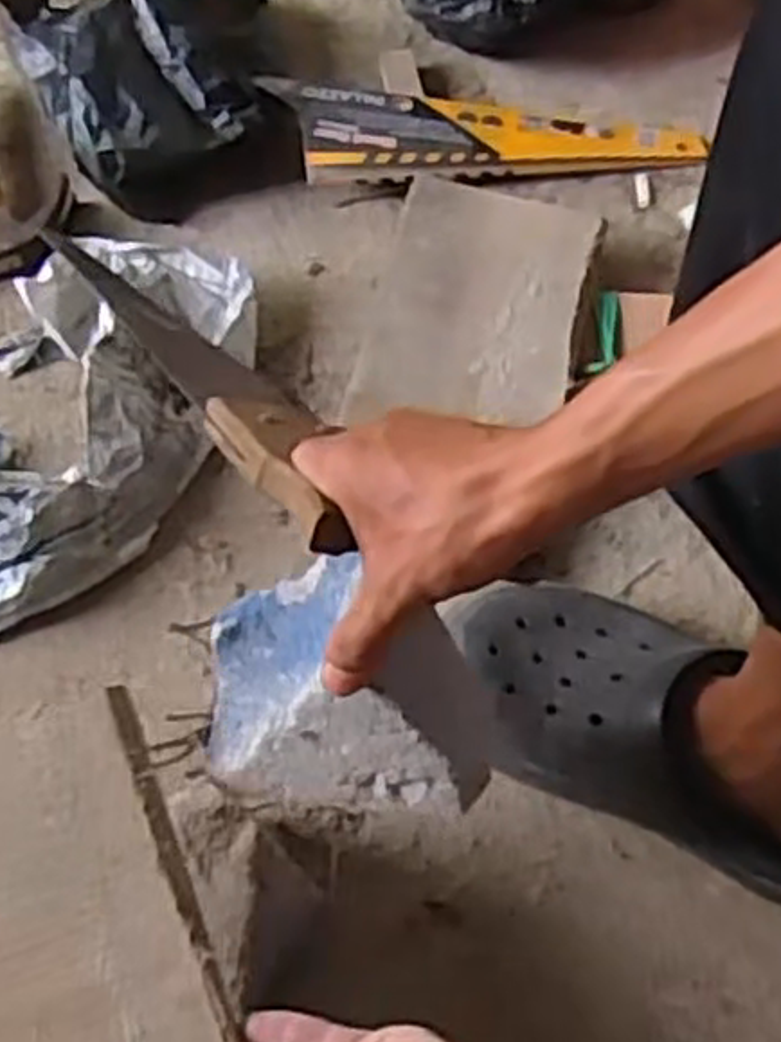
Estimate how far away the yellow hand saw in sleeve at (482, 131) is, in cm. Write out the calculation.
Opposite edges: (265, 91), (707, 145)
Actual span ~ 35.0 cm
Span in pixels = sqrt((707 - 265)**2 + (145 - 91)**2) = 445 px
Focal length ~ 1230 px
Depth = focal length * actual span / span in pixels = 1230 * 35.0 / 445 = 96.7 cm
